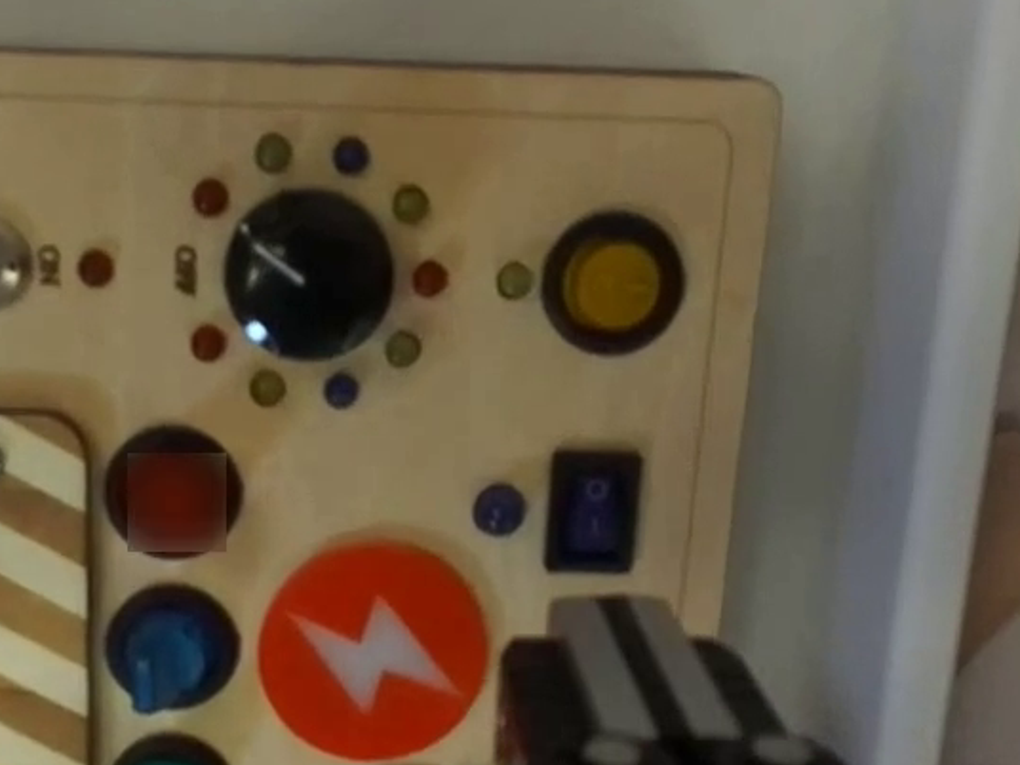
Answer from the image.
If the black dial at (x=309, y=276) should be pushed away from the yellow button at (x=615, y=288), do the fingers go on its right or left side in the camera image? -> right
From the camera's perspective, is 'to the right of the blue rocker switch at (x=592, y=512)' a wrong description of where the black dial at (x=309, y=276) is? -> yes
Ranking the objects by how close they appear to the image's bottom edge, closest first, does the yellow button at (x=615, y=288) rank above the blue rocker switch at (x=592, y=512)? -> no
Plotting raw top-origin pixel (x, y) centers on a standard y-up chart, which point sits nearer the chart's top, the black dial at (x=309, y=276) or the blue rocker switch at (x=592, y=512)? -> the blue rocker switch
